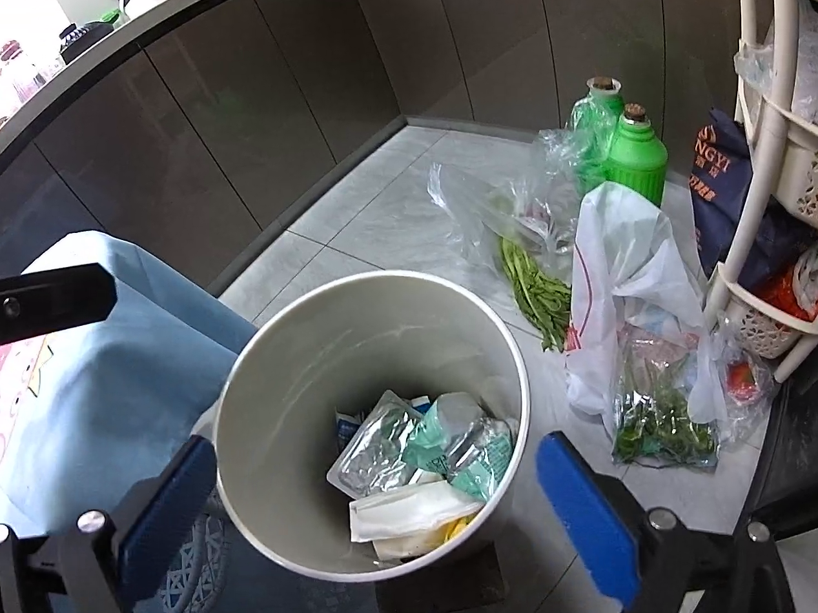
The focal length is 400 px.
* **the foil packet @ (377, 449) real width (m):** 0.060
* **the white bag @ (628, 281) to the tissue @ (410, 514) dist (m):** 0.526
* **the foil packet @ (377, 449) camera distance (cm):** 33.0
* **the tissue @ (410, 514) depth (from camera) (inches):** 11.4
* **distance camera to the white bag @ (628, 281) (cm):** 56.4
